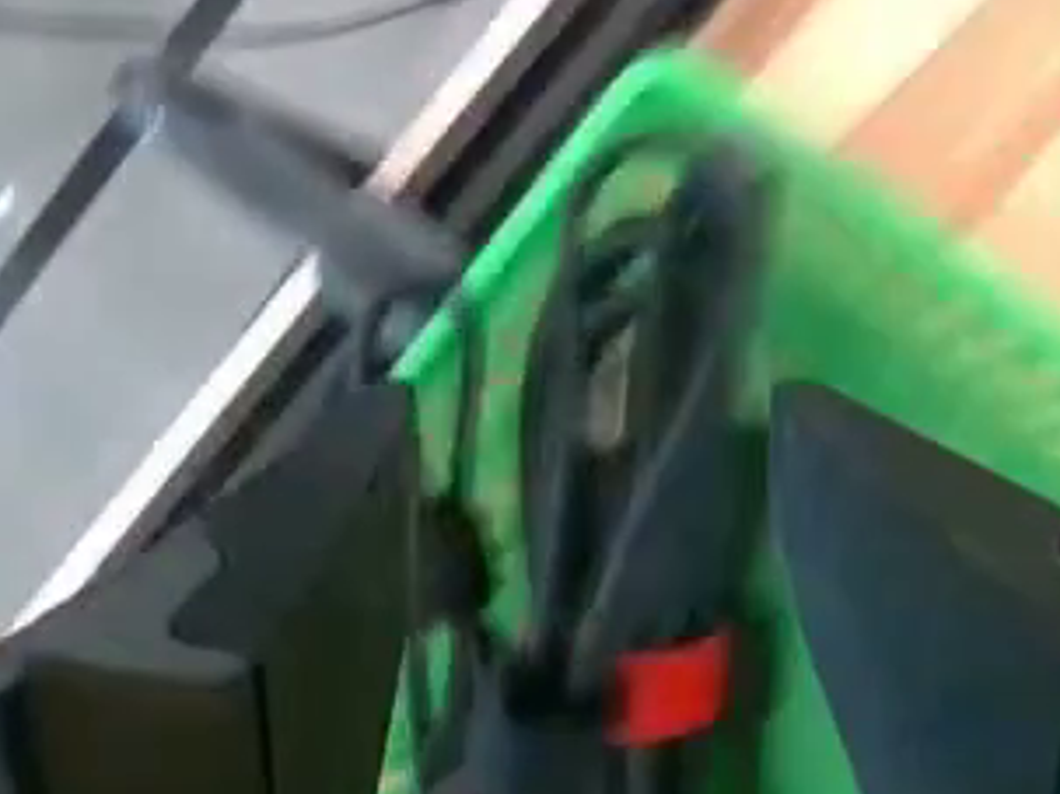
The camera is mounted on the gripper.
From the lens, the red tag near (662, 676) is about 0.15 m away.
